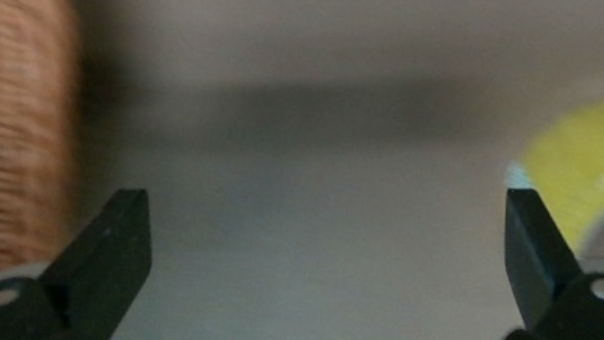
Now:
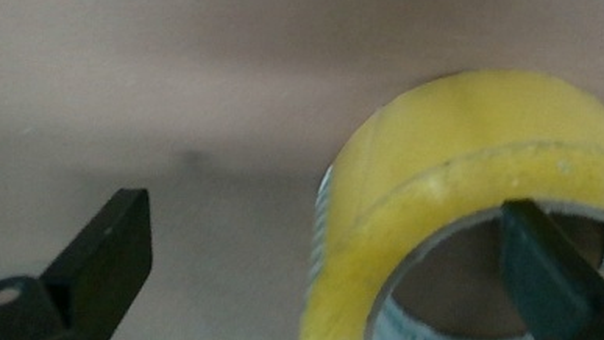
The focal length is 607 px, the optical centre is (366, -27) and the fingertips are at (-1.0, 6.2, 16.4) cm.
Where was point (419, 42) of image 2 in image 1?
[570, 78]
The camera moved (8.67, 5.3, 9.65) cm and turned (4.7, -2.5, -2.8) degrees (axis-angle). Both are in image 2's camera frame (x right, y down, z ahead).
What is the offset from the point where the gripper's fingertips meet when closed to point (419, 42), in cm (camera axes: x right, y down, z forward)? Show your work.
Match in image 1: (570, 78)
Lens distortion: small
Corrected for the turn = (570, 78) rotated by (-4.7, 2.5, 2.8) degrees = (597, 143)
Parallax in x = 597 - 419 = 178 px
Pixels from centre = 597 - 366 = 231 px
Depth = (focal length * move right - pixels from centre * move ahead) / parallax = (607 * 8.67 - 231 * 9.65) / 178 = (5262.69 - 2229.15) / 178 = 3033.54 / 178 = 17.0 cm
Right of the camera = (x - centre x) * depth / focal length = (419 - 366) * 17.0 / 607 = 1.5 cm
Down from the camera = (y - centre y) * depth / focal length = (42 - (-27)) * 17.0 / 607 = 1.9 cm
From the fingertips = (right, down, depth) - fingertips = (1.5, 1.9, 17.0) - (-1.0, 6.2, 16.4) = (2.5, -4.3, 0.6) cm
Is that point where the fingertips would close? no
